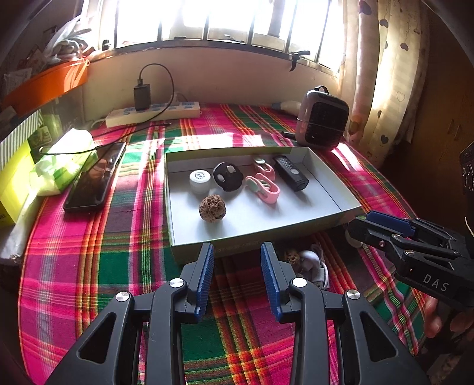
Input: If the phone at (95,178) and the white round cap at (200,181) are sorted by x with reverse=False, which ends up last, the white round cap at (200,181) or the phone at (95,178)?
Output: the white round cap
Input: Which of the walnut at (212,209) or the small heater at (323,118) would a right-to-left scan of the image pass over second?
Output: the walnut
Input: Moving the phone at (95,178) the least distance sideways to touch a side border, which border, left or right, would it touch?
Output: left
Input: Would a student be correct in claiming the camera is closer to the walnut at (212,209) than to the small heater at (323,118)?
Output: yes
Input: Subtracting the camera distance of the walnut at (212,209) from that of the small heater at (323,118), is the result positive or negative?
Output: positive
